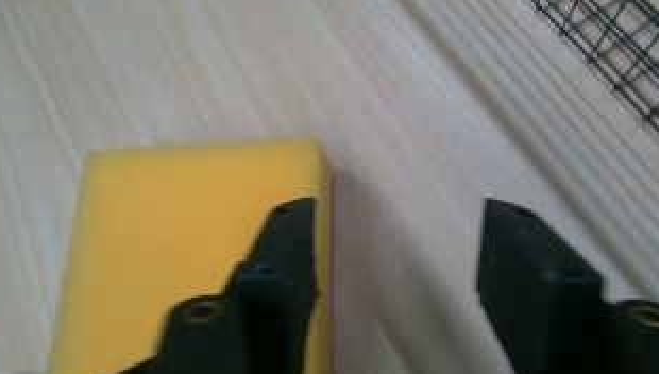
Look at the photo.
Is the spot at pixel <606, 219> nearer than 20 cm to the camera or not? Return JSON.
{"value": true}
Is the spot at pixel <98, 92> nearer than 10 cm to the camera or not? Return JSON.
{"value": false}
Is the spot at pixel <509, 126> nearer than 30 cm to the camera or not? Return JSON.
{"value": true}
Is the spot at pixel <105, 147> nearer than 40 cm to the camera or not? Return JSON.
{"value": true}
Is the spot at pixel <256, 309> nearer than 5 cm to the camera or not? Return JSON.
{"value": false}
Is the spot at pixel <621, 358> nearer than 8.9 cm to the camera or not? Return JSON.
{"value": true}
